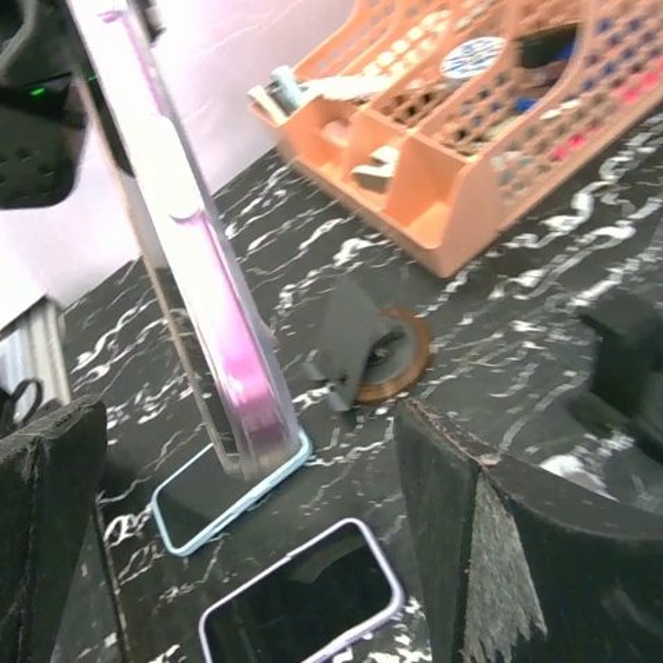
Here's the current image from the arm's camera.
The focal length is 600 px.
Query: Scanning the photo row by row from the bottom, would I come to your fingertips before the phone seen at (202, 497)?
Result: no
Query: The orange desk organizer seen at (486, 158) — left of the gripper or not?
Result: no
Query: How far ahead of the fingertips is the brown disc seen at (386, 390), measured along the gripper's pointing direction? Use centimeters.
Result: 20.3 centimeters
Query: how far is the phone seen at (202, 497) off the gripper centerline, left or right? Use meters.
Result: left: 0.057 meters
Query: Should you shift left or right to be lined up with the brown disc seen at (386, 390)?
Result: right
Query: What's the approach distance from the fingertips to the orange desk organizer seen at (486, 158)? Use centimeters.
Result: 33.7 centimeters
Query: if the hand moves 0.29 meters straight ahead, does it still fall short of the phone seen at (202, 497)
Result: no
